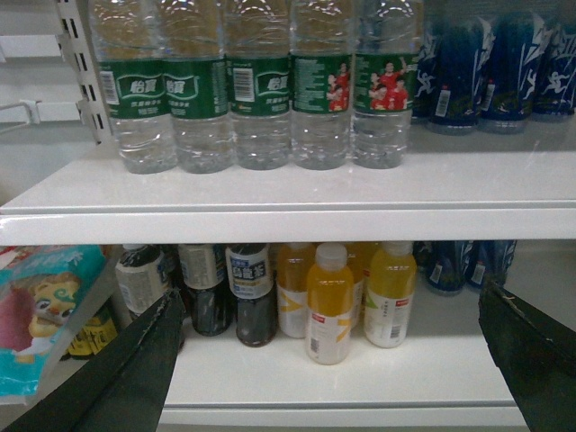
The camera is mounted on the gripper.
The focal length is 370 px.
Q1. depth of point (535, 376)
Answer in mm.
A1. The camera is 80 mm from point (535, 376).

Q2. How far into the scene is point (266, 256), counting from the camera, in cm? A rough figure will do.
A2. 49 cm or so.

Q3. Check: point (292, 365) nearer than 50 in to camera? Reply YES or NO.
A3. YES

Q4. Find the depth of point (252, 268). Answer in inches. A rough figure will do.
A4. 19 in.

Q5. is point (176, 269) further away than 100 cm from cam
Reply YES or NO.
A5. NO

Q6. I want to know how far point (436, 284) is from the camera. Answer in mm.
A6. It's about 650 mm away.

